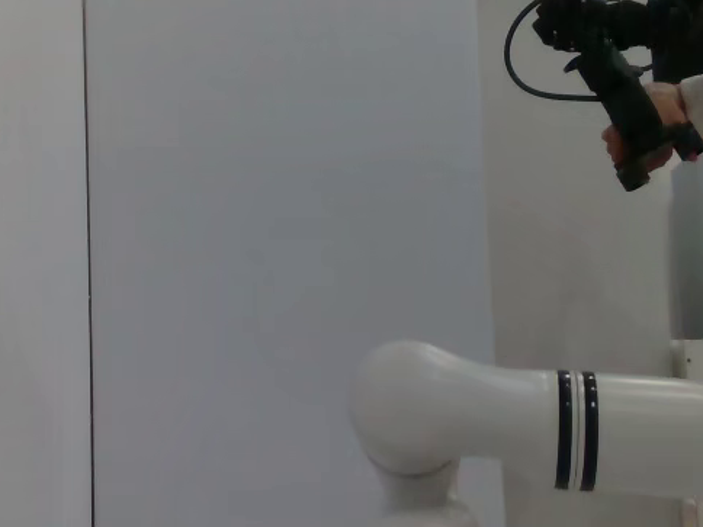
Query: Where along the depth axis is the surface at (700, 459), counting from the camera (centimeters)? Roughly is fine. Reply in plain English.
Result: 52 cm or so.
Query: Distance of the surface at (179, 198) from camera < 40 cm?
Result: No
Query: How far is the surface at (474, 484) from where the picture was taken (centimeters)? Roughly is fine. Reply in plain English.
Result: About 81 cm from the camera.
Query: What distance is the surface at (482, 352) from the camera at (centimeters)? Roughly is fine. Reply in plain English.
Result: 82 cm.
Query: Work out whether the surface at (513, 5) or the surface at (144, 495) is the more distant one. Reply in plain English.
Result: The surface at (513, 5) is further away.
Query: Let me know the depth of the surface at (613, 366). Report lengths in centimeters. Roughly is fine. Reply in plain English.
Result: That's 165 cm.
